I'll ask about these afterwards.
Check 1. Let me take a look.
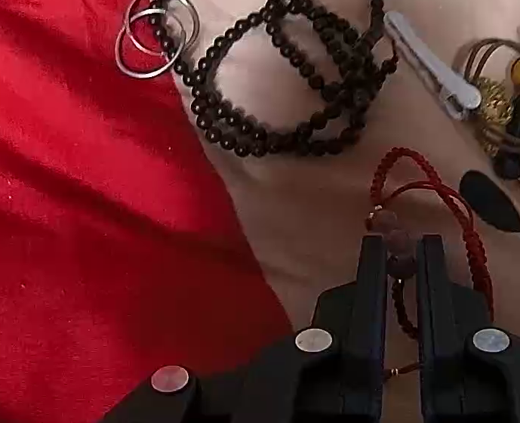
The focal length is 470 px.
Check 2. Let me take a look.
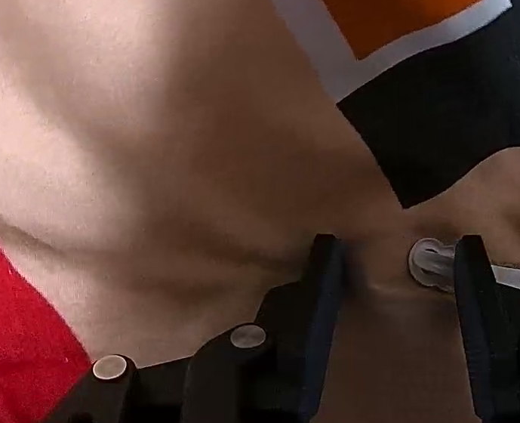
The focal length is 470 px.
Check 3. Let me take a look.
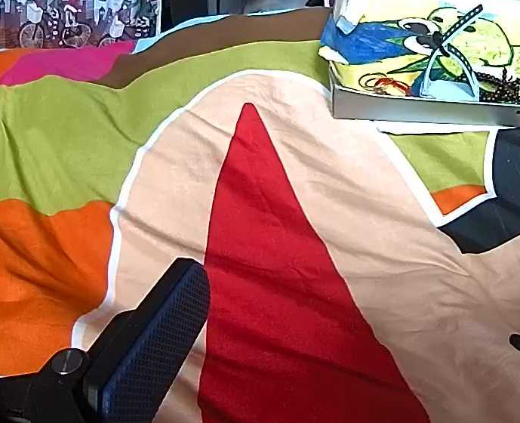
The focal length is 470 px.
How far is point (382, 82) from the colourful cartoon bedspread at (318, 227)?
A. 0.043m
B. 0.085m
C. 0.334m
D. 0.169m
D
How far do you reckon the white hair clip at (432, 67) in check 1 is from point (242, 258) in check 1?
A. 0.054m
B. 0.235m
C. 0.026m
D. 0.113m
D
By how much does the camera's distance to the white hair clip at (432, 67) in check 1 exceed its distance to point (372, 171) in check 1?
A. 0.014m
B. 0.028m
B
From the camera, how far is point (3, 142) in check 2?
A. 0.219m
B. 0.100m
B
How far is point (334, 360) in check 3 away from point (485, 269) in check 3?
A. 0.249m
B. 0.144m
B
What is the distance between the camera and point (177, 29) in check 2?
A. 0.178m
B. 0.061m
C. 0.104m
C
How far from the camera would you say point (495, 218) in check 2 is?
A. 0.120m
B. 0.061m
A
